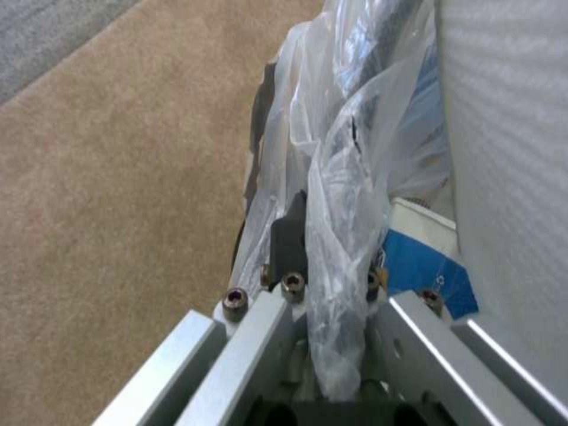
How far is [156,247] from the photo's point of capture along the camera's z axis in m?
0.386

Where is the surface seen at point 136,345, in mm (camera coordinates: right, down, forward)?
(-171, 114, 333)

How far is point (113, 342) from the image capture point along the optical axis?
328 millimetres

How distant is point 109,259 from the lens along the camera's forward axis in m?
0.363

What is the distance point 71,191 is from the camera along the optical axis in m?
0.385

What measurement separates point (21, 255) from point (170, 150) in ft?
0.684

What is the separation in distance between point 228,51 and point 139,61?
0.552 feet

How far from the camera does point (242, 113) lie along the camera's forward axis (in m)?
0.529

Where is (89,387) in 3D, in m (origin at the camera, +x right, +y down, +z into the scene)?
(-0.208, 0.138, 0.305)

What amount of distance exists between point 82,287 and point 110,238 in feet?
0.180

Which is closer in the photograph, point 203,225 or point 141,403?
point 141,403

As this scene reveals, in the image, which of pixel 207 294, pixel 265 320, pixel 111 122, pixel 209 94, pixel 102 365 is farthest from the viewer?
pixel 209 94

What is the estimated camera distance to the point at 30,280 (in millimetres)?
331

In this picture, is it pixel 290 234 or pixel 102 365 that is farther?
pixel 102 365

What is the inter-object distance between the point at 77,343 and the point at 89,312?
0.090 ft

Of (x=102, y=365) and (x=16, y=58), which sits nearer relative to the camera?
(x=102, y=365)

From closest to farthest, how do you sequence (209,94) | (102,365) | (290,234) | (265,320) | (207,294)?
(265,320) < (290,234) < (102,365) < (207,294) < (209,94)

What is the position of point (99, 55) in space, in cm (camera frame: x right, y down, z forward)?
(-32.1, -20.9, 49.7)

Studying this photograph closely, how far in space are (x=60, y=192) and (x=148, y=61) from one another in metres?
0.237

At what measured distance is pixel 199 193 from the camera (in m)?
0.438

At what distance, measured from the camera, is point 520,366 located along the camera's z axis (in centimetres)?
6.5

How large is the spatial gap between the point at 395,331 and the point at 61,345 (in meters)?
0.369

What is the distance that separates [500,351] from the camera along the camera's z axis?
0.070 metres
